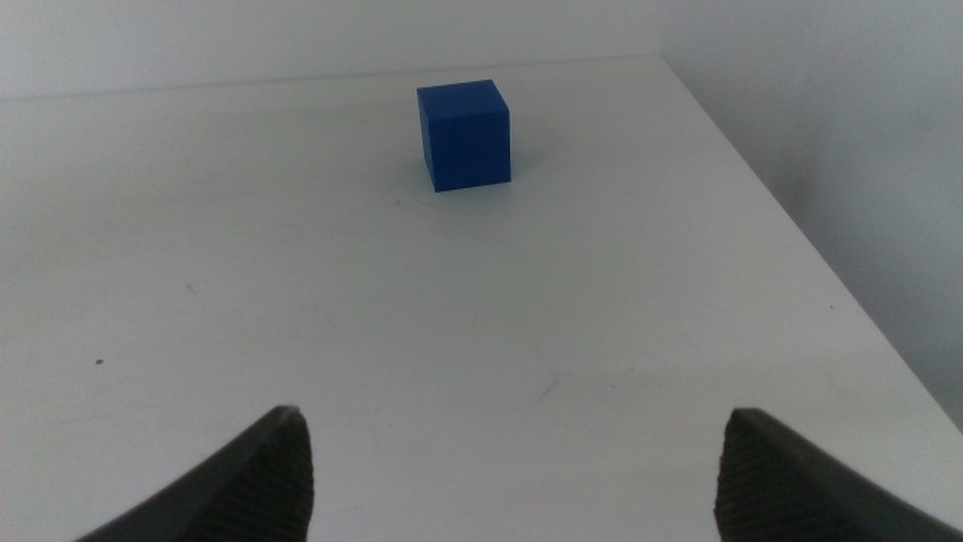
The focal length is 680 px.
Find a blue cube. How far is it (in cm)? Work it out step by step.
Pixel: (465, 134)
Endpoints: (460, 82), (473, 187)
Apparent size = sqrt((473 - 460)^2 + (187 - 82)^2) = 106 px
Physical size ≈ 7.0 cm
Distance from the camera = focal length * physical size / apparent size = 680 * 7.0 / 106 = 44.9 cm
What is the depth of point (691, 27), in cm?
61.8
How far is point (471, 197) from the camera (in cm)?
44.1
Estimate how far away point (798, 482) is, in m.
0.091
